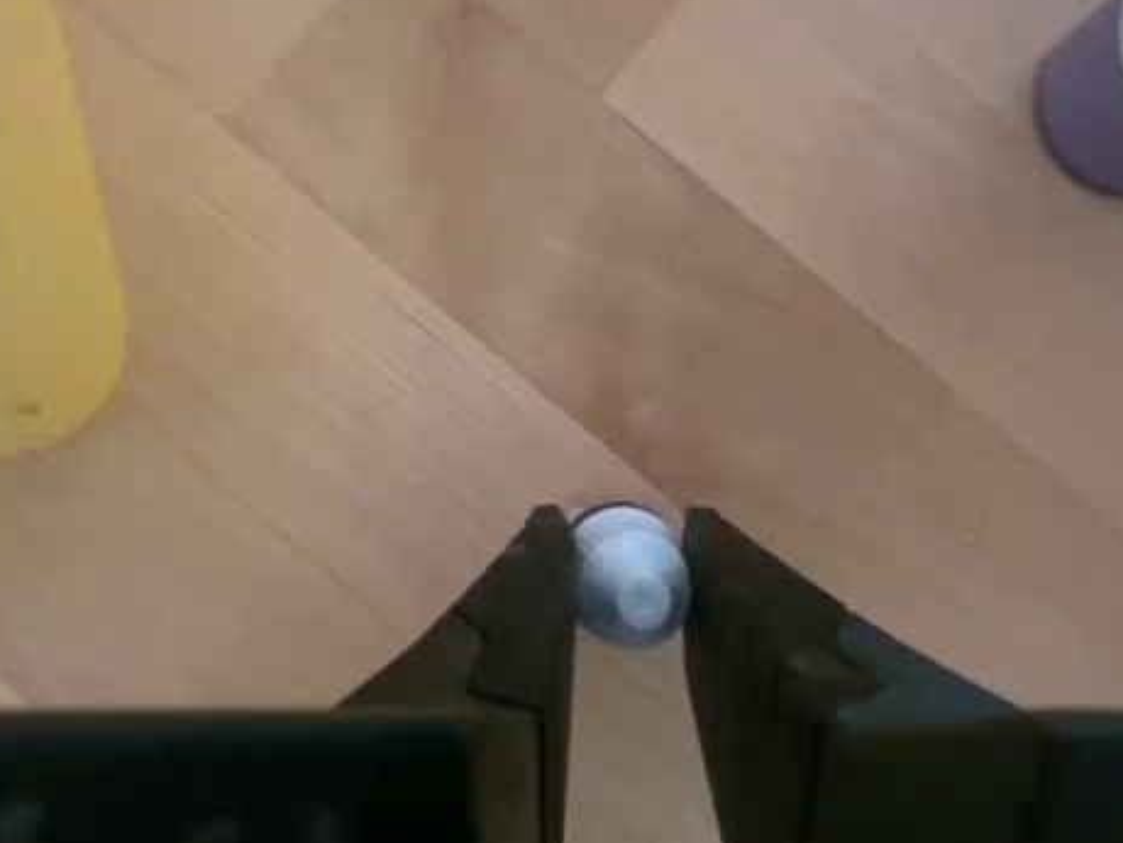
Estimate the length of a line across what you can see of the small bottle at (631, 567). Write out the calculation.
Physical size ≈ 1.7 cm
Opposite edges: (628, 506), (637, 645)
Size in the image = √((637 - 628)² + (645 - 506)²) = 139 px
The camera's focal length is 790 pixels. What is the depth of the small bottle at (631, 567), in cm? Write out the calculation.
Depth = focal length × physical size / size in the image = 790 × 1.7 / 139 = 9.7 cm
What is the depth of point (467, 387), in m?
0.13
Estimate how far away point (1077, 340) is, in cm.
13.7
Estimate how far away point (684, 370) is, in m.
0.13
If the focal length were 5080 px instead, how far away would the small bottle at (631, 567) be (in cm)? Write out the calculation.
Depth = focal length × physical size / size in the image = 5080 × 1.7 / 139 = 62.1 cm
